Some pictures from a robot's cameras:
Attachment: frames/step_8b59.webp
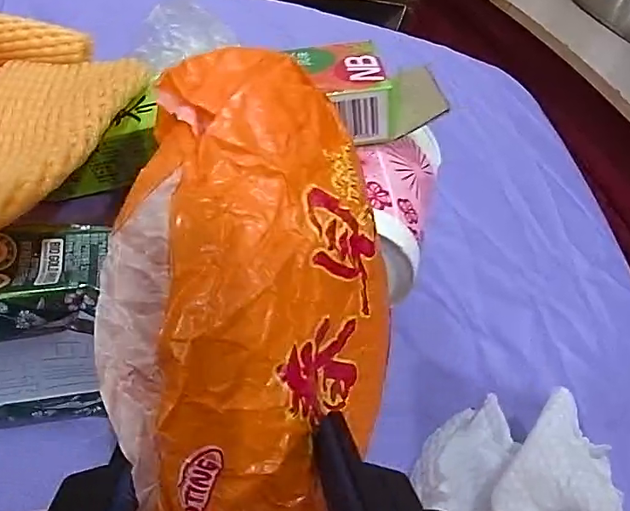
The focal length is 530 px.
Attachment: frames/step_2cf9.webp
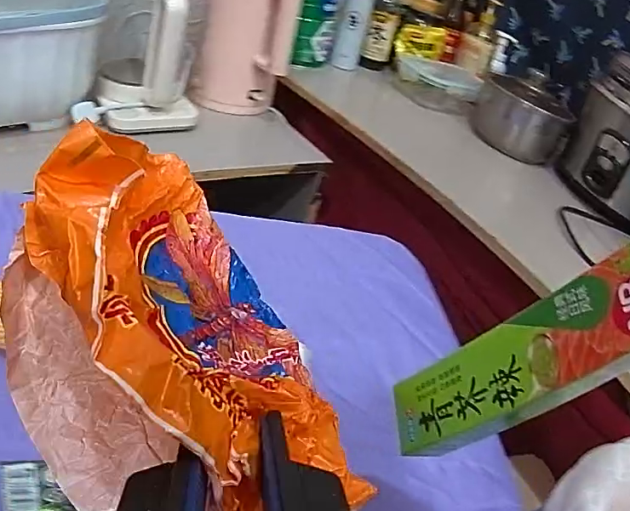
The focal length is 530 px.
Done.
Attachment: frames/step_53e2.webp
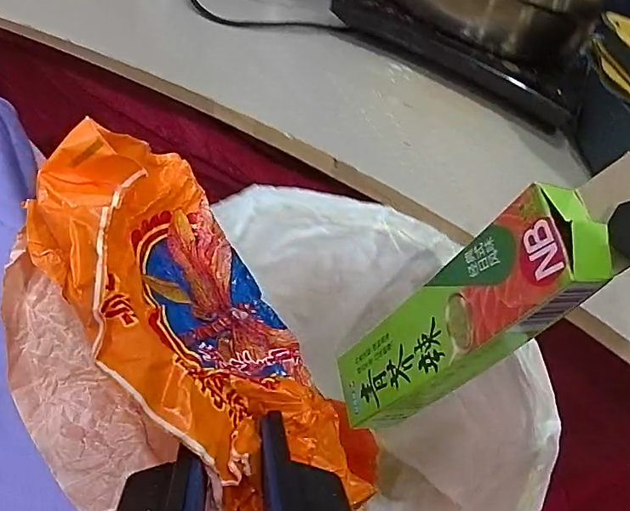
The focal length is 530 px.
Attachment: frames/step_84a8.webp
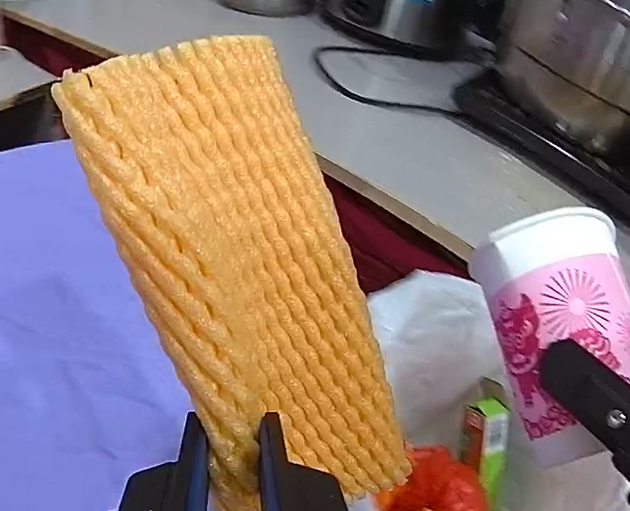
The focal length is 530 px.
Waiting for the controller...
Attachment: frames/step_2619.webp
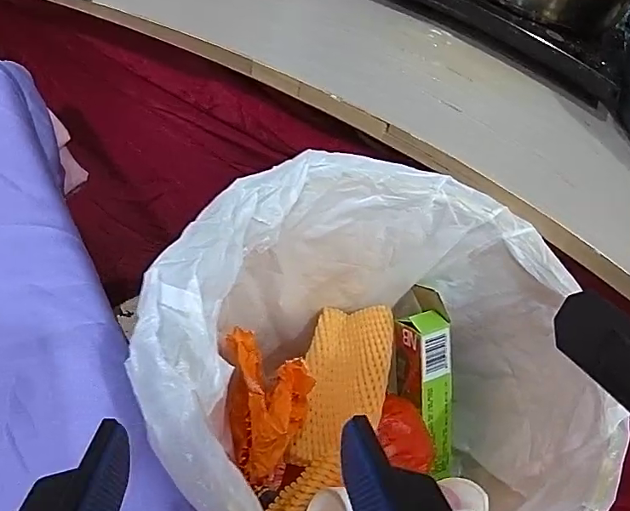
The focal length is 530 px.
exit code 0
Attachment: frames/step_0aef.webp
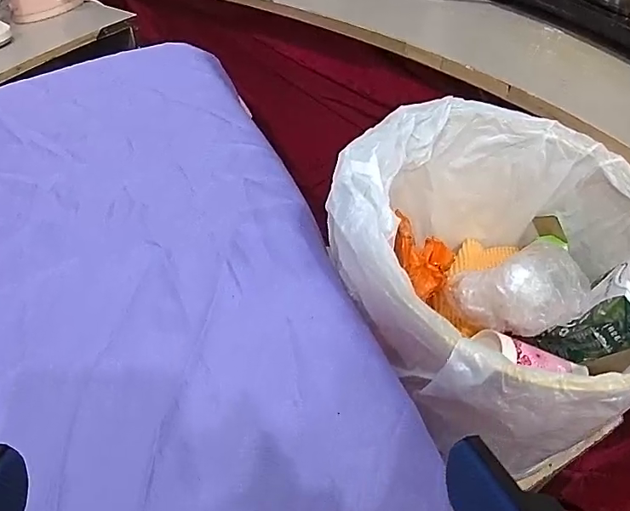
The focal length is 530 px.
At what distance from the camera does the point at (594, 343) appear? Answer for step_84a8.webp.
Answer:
0.159 metres
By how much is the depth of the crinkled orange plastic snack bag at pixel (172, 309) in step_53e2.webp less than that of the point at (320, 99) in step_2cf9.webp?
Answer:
0.745 metres
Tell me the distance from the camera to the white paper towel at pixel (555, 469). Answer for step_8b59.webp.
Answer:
0.151 metres
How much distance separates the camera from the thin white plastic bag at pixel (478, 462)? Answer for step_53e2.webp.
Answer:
0.317 metres
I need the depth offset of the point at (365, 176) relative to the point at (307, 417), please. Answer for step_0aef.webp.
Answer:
0.065 metres
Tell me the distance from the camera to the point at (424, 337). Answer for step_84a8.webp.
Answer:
0.427 metres
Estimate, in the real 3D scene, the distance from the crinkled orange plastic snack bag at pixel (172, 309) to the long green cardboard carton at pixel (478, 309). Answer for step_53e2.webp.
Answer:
0.121 metres
